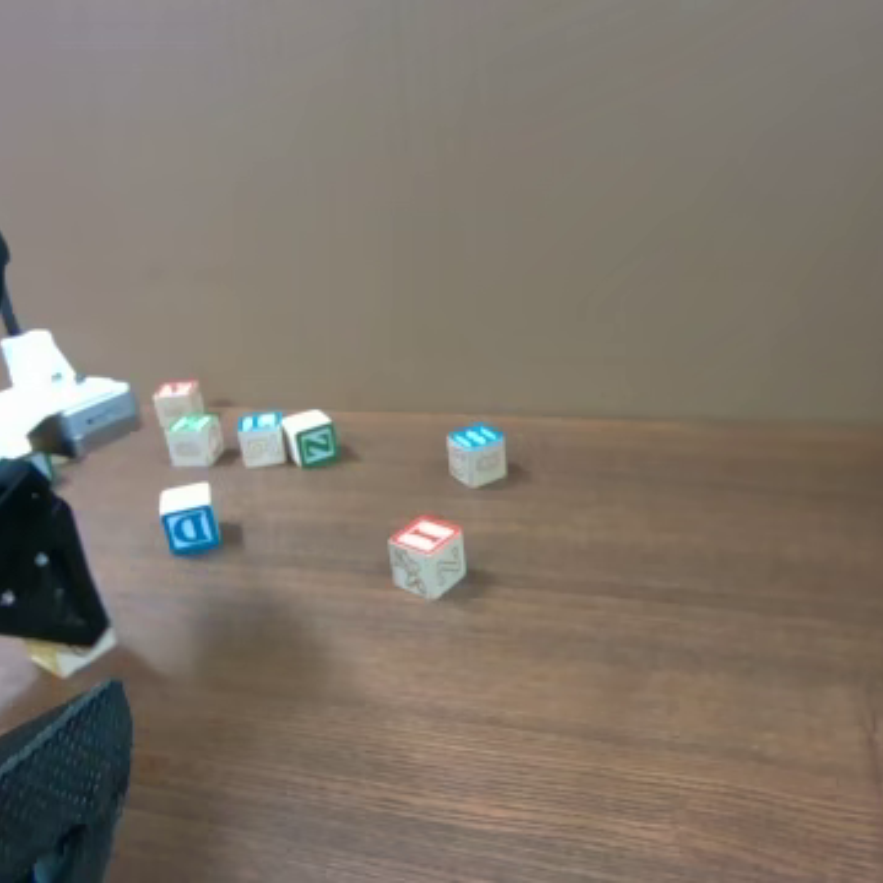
Prompt: How far from the camera would you say the red-lettered cube is in cm? Answer in a sentence.
Response: In camera coordinates, the red-lettered cube has a depth of 41.4 centimetres.

Prompt: What side-to-side motion aligns the claw with the red-lettered cube in cm? Answer in a sentence.
Response: The TCP must translate sideways to align with the red-lettered cube, by 4.6 centimetres to the left.

